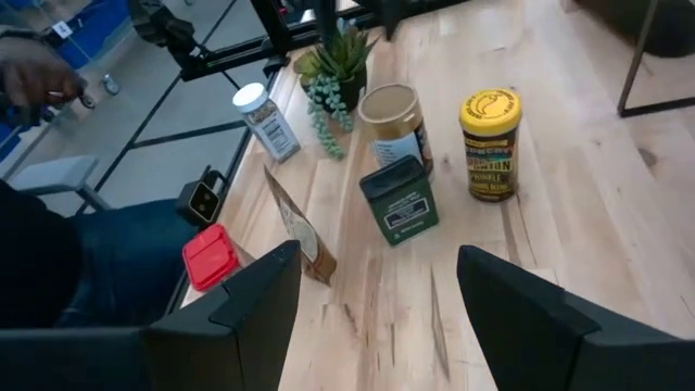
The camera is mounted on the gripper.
From the camera's view, which side of the yellow-lidded jar should I push, right or left, to slide it toward the orange seasoning packet located at [319, 262]? Format: JSON
Answer:
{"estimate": "right"}
Interpolating halfway from the yellow-lidded jar toward the orange seasoning packet located at [319, 262], is the new point to the left or right of where you started? Format: JSON
Answer:
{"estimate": "left"}
If a horizontal line sweeps down the photo from its top edge, which would it touch first, the orange seasoning packet located at [319, 262] or the yellow-lidded jar? Format: JSON
Answer:
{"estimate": "the yellow-lidded jar"}
